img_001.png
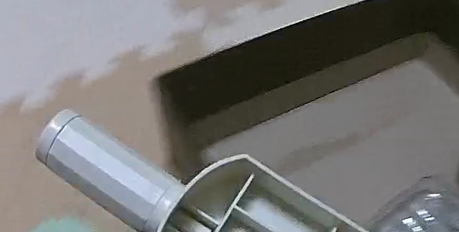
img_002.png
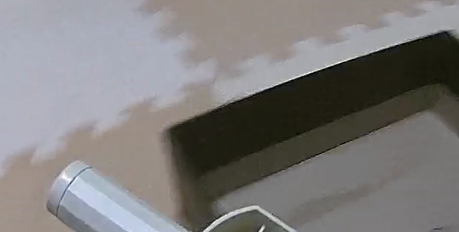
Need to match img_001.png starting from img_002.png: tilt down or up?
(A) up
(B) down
(B) down

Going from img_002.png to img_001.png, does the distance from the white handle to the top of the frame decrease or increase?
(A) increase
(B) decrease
(B) decrease

